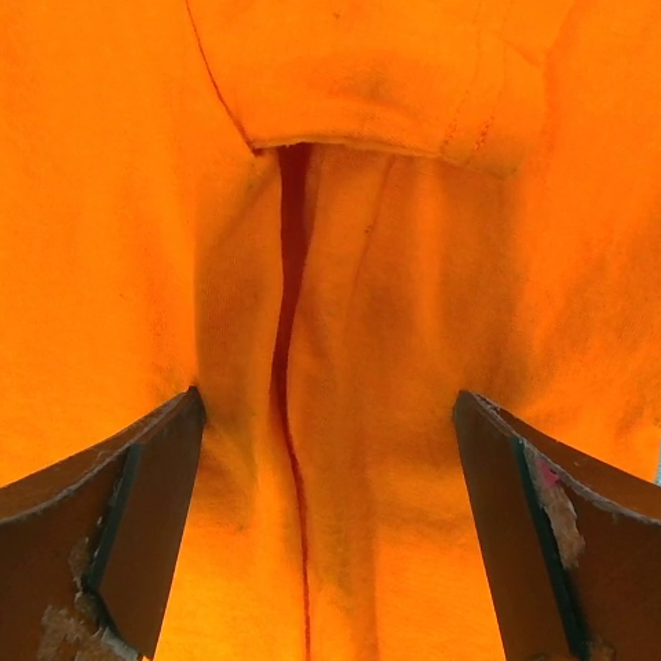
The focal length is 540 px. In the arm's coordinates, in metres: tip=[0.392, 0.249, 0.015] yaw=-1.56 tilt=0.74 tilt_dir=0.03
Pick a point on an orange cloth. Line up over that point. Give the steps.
Orange cloth: at (495, 212)
Where the gripper would land: (327, 406)
Offset right in the picture ≈ 0.043 m
Offset up in the picture ≈ 0.052 m
Picture right, in the arm's axes = (cos(yaw), sin(yaw)) = (cos(-1.56), sin(-1.56)) = (0.011, -1.000)
Picture up, in the arm's axes = (-sin(yaw), cos(yaw)) = (1.000, 0.011)
Move = offset right × picture right + offset up × picture up = 0.043 × (0.011, -1.000) + 0.052 × (1.000, 0.011) = (0.052, -0.042) m
New position = tip + move = (0.392, 0.249) + (0.052, -0.042) = (0.444, 0.207) m
Distance to move = √(0.052² + (-0.042)²) = 0.067 m
Lined up to begin with (within 0.02 m)? 0.067 ≥ 0.02, so no
